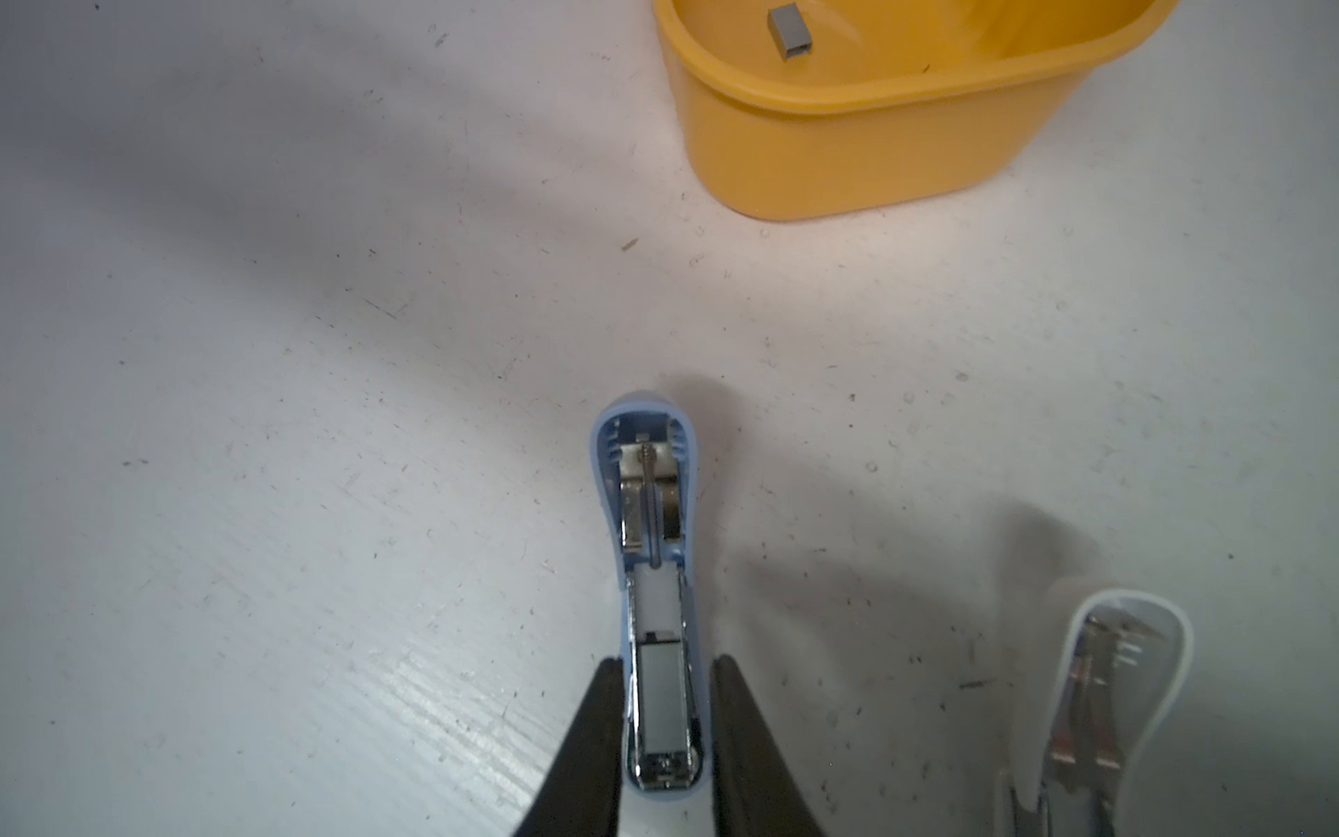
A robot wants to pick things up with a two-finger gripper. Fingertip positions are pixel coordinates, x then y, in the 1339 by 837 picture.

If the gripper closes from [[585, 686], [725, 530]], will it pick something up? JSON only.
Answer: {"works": false, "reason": "slips"}

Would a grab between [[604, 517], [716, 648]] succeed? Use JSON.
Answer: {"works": false, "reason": "finger_hits_object"}

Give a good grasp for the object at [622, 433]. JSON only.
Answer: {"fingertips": [[577, 589], [737, 569]]}

